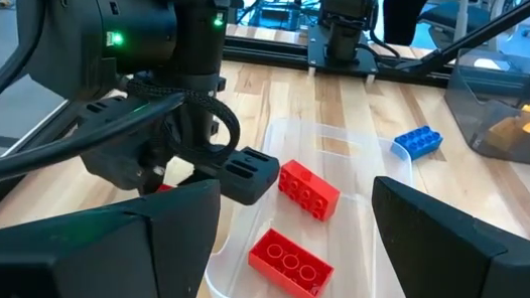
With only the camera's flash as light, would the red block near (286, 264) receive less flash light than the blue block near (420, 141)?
no
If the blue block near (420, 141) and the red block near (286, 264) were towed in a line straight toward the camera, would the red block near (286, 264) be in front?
yes
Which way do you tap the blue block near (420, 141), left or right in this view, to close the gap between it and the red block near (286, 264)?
left
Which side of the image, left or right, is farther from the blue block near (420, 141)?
left
